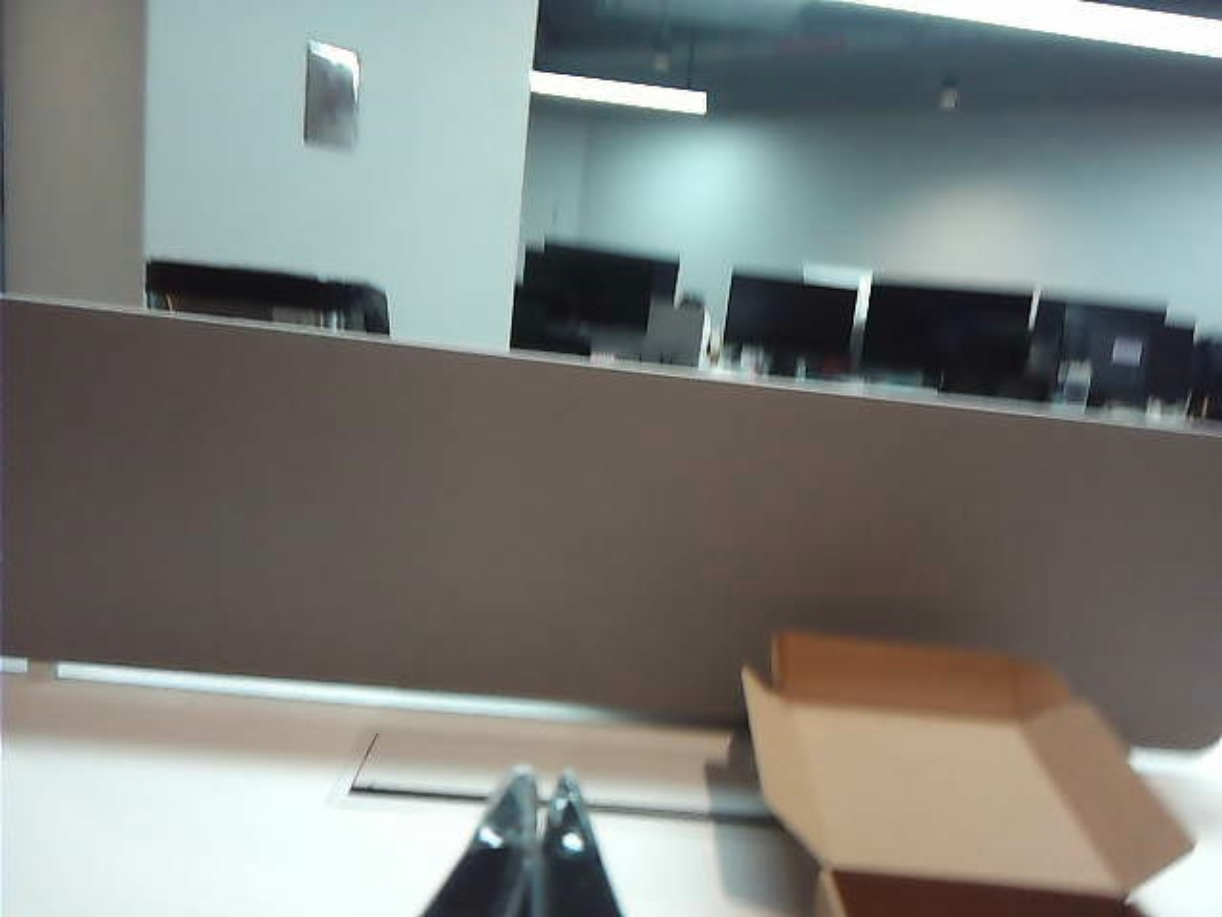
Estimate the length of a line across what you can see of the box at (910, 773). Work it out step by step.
Real size ≈ 28.1 cm
Edges: (758, 773), (1137, 773)
Apparent size = 1137 - 758 = 379 px
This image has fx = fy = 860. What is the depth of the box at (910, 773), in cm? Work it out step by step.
Depth = focal length * real size / apparent size = 860 * 28.1 / 379 = 63.8 cm
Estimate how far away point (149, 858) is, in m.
0.58
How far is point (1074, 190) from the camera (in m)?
4.93
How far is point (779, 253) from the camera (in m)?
5.39
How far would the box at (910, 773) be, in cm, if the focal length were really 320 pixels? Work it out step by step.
Depth = focal length * real size / apparent size = 320 * 28.1 / 379 = 23.7 cm
